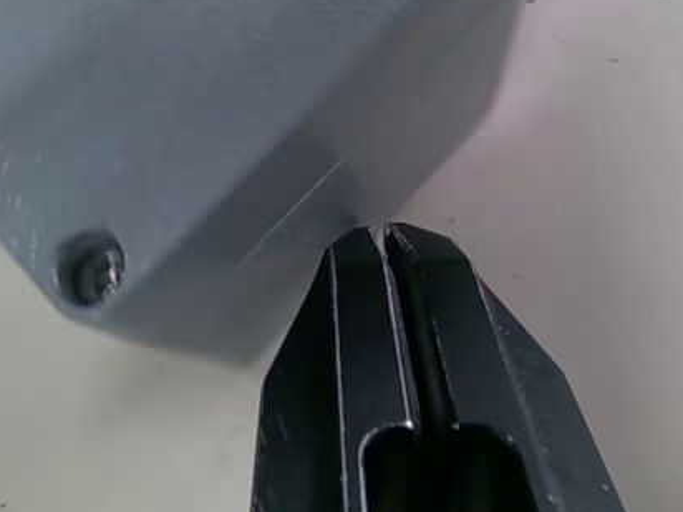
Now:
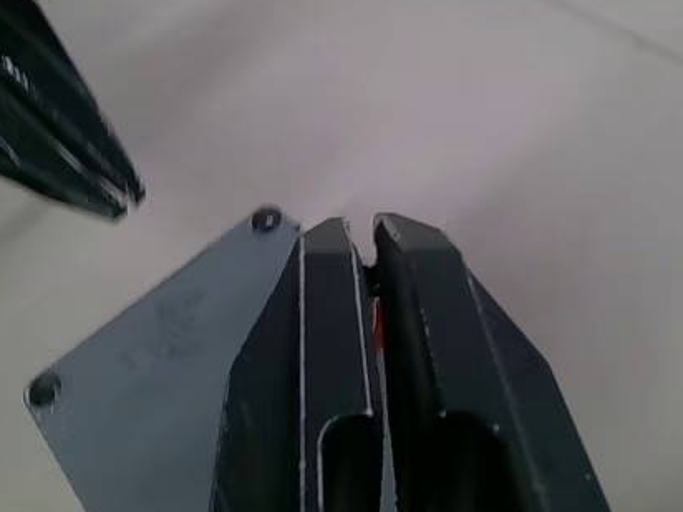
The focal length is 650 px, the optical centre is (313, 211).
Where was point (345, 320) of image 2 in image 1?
on the gripper
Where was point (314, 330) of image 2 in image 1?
on the gripper
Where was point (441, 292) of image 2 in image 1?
on the gripper
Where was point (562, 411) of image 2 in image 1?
on the gripper
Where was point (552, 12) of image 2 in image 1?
out of view
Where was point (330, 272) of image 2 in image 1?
on the gripper
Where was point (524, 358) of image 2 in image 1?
on the gripper
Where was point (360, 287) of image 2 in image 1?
on the gripper
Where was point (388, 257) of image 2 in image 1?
on the gripper
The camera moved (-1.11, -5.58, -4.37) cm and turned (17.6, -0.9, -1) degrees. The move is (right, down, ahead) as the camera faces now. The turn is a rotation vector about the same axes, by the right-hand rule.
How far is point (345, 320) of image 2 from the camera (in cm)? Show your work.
In image 1: it moves with the camera, so can't triangulate
Depth by eye ≈ 6.8 cm
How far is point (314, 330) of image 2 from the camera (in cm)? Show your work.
In image 1: it moves with the camera, so can't triangulate
Depth by eye ≈ 6.7 cm
